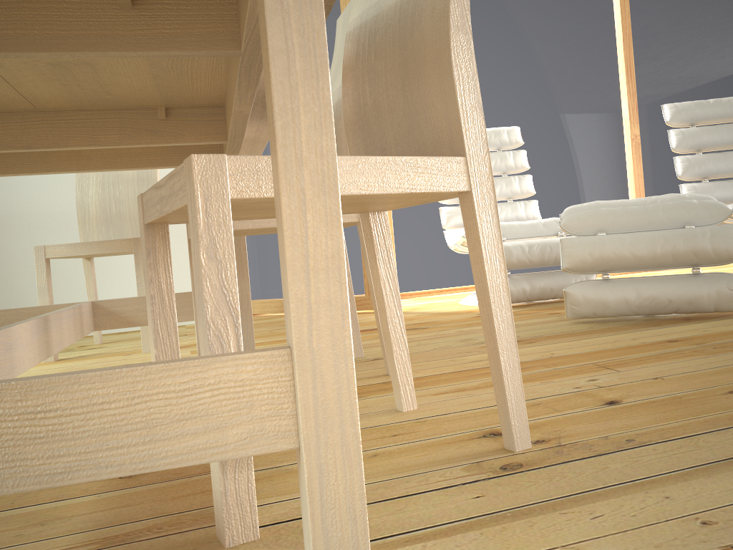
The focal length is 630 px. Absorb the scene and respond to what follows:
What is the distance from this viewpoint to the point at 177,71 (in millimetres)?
1322

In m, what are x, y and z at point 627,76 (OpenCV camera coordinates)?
(1.82, -1.25, 4.41)

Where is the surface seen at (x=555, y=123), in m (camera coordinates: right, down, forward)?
(1.27, -0.89, 4.26)

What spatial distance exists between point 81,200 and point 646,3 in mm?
3970

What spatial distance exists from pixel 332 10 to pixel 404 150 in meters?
2.43

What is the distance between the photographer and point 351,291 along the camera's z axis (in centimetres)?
188

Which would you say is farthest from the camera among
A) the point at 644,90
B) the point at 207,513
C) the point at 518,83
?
the point at 644,90

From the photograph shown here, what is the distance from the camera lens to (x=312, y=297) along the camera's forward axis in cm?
56

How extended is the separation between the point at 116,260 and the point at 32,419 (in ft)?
9.76

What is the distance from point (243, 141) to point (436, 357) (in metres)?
0.99

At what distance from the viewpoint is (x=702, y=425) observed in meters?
0.99

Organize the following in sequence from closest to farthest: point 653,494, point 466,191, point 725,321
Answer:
1. point 653,494
2. point 466,191
3. point 725,321

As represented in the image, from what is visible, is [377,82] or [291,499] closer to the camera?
[291,499]

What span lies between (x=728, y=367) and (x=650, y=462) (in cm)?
65

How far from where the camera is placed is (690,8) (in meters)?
4.61

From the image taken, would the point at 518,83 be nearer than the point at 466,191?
No

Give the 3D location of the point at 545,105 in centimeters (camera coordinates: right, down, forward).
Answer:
(120, -100, 424)

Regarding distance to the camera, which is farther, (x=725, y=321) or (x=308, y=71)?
(x=725, y=321)

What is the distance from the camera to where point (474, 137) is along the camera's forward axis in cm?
91

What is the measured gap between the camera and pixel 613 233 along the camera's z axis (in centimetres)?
225

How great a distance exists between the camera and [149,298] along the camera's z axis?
1.02 metres

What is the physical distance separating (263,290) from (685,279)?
216 centimetres

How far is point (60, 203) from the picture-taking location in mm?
3240
